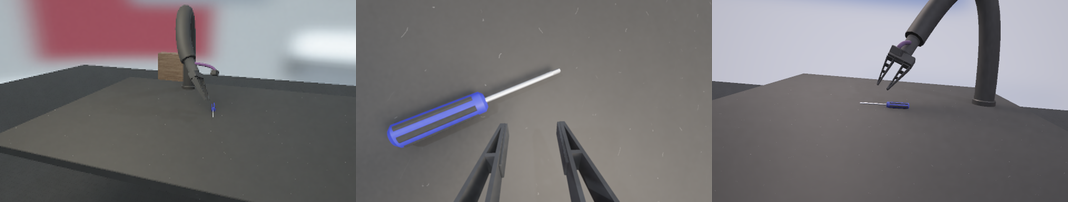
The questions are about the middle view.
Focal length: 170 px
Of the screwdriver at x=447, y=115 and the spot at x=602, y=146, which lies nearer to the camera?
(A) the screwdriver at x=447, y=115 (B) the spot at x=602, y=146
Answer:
(A) the screwdriver at x=447, y=115
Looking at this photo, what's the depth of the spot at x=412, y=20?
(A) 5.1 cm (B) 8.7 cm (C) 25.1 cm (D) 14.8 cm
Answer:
(D) 14.8 cm
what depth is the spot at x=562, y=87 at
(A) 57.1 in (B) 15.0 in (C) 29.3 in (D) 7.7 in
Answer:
(D) 7.7 in
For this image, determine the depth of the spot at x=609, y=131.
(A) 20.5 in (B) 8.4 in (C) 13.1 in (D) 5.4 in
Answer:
(B) 8.4 in
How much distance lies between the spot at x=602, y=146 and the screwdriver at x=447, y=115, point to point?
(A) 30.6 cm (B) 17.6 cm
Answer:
(B) 17.6 cm
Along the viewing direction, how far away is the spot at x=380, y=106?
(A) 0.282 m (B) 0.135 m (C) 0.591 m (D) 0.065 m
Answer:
(B) 0.135 m
